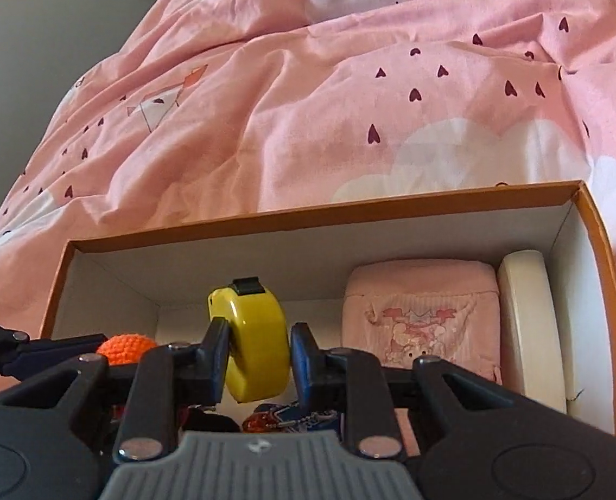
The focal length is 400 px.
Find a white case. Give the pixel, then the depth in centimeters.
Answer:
[532,329], 18.4 centimeters

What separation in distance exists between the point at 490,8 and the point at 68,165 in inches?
20.04

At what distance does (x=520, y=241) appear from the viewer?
0.199 metres

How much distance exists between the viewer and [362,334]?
215mm

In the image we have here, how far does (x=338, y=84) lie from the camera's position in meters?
0.340

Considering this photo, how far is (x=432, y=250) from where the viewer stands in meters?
0.214

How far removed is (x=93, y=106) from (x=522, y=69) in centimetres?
51.4

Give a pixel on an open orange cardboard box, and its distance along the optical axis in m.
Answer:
(325, 212), 0.188 m

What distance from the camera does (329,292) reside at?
27.6 centimetres

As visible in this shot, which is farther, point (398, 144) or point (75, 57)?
point (75, 57)

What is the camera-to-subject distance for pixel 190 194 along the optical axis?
35.0cm

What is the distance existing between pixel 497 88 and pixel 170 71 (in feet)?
1.278

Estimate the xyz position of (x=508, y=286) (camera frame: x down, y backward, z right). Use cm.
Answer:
(2.0, -19.9, 10.8)

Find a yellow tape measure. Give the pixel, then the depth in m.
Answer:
(255,343), 0.129 m

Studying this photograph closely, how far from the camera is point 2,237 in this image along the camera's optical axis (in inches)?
12.48

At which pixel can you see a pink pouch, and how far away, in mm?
(424, 313), 209 mm

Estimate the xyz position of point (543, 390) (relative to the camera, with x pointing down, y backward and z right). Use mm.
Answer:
(70, -169, 118)

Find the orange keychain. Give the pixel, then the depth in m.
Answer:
(125, 348), 0.165 m

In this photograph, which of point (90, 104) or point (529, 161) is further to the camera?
point (90, 104)

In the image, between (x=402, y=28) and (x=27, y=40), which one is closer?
(x=402, y=28)

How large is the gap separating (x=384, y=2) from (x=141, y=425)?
1.666 feet

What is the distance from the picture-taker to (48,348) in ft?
0.503
